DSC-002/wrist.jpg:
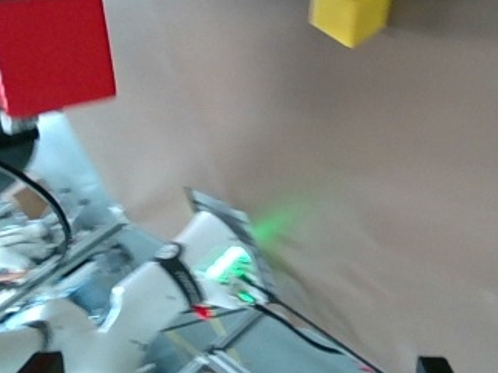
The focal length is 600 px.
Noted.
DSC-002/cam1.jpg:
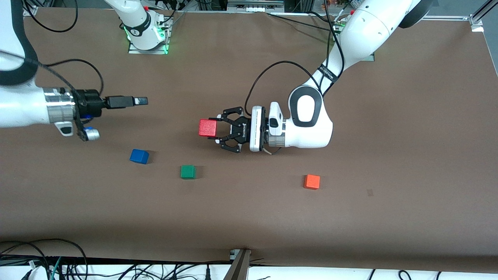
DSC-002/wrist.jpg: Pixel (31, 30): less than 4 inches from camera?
No

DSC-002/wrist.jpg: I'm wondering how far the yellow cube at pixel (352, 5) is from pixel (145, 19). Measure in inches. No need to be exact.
~20 inches

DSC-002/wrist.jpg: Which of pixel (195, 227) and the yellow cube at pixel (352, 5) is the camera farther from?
I'd go with pixel (195, 227).

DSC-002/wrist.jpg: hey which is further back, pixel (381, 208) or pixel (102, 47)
Pixel (381, 208) is the farther one.

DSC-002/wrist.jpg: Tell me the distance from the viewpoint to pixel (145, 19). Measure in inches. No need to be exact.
Close to 36 inches.

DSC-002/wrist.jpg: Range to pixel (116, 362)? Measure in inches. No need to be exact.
About 39 inches from the camera.

